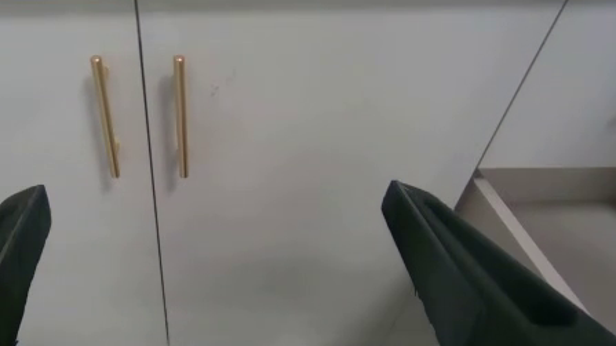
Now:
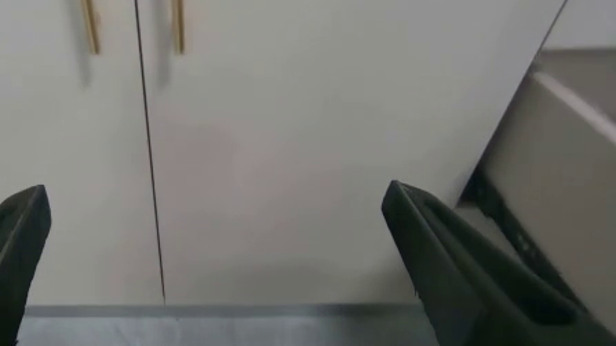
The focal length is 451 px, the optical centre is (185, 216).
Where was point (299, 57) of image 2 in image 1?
[282, 176]
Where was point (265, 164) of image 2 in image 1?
[255, 249]
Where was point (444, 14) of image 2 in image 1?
[399, 147]
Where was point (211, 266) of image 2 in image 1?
[210, 322]
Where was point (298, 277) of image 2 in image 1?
[285, 330]
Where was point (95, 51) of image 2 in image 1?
[116, 173]
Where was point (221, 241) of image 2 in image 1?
[218, 304]
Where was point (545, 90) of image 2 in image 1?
[486, 197]
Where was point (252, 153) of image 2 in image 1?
[245, 241]
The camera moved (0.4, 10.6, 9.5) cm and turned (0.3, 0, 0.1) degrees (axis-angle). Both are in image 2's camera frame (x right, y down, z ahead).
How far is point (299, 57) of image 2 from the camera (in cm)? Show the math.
In image 1: (282, 176)
Lens distortion: small
Corrected for the turn = (282, 176) rotated by (-0.3, 0, -0.1) degrees = (282, 178)
Shift in y = 178 - 57 = 121 px
Pixels from centre = 178 - 216 = -38 px
Depth = (focal length × move down - pixels from centre × move ahead) / shift = (451 × 10.6 - (-38) × 9.5) / 121 = (4780.6 - (-361)) / 121 = 5141.6 / 121 = 42.5 cm
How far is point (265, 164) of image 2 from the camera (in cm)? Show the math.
In image 1: (255, 249)
Lens distortion: small
Corrected for the turn = (255, 249) rotated by (-0.3, 0, -0.1) degrees = (255, 251)
Shift in y = 251 - 164 = 87 px
Pixels from centre = 251 - 216 = 35 px
Depth = (focal length × move down - pixels from centre × move ahead) / shift = (451 × 10.6 - 35 × 9.5) / 87 = (4780.6 - 332.5) / 87 = 4448.1 / 87 = 51.1 cm
